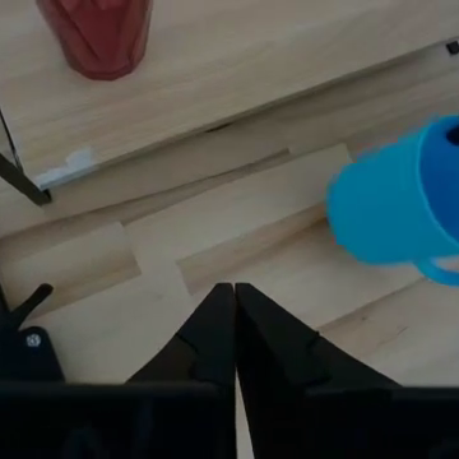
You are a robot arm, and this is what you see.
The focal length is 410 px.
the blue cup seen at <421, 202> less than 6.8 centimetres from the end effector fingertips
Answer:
No
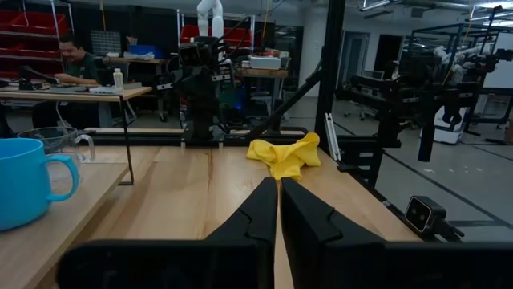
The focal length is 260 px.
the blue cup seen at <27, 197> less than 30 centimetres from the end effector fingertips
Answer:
No
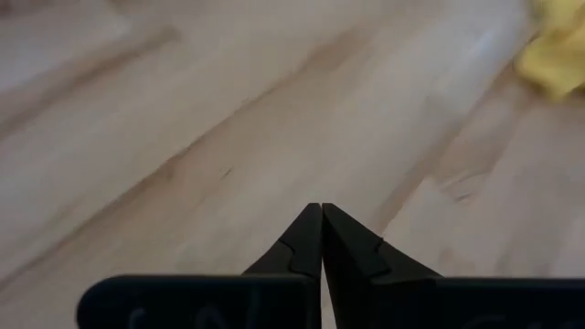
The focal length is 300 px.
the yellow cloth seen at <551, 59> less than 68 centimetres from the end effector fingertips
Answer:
Yes
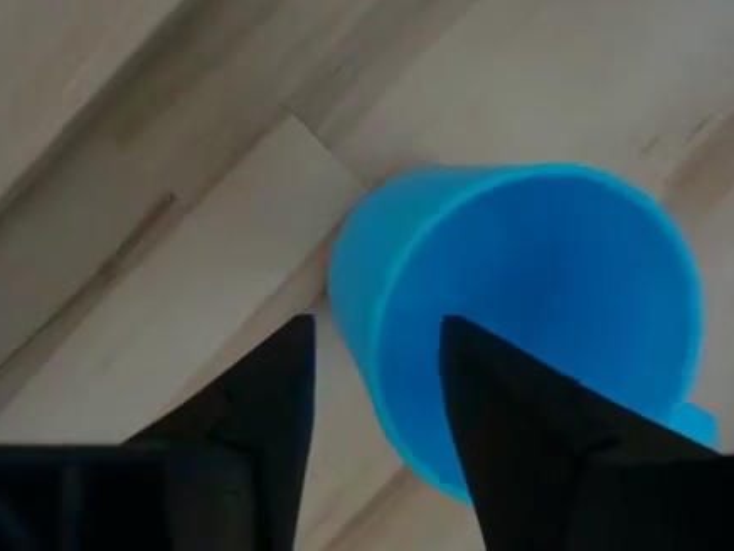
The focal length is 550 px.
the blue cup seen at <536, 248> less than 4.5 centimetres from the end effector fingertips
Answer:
No
